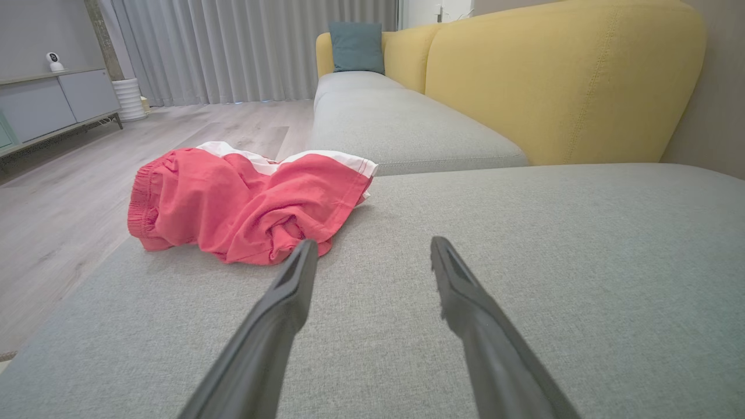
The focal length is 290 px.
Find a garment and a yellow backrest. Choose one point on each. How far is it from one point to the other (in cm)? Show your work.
Garment: pixel (229, 201), depth ≈ 30.5 cm
Yellow backrest: pixel (570, 71), depth ≈ 61.4 cm
Difference in the image plane ≈ 67.4 cm
Depth difference = 61.4 - 30.5 = 30.9 cm
Total distance = √(difference in the image plane² + depth difference²) = √(67.4² + 30.9²) = 74.1 cm
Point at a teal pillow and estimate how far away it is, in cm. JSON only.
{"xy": [355, 36], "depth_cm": 248.0}
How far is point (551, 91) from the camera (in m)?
0.672
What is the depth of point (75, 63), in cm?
229.3
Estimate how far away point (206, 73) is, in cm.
327.7
